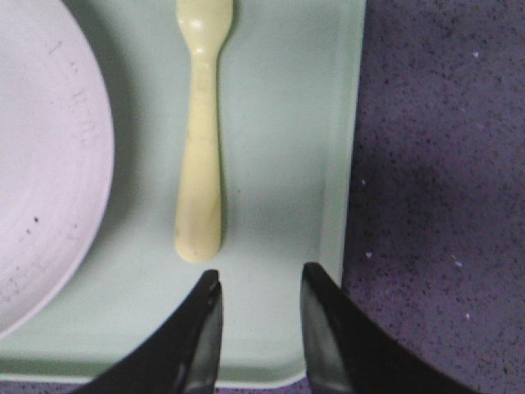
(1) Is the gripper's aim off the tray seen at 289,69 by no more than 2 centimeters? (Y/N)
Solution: N
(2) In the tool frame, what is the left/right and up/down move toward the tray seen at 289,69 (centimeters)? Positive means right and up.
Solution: 1.1, 5.5
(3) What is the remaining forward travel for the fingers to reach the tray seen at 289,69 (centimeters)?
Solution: 11.5
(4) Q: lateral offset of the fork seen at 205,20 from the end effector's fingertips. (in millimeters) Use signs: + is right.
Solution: -30
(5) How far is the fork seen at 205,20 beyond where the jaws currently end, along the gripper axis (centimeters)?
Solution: 11.3
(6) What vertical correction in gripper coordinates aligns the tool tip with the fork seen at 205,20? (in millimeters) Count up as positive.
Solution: 78
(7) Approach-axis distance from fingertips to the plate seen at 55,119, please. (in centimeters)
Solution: 9.3
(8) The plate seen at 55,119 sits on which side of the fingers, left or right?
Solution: left
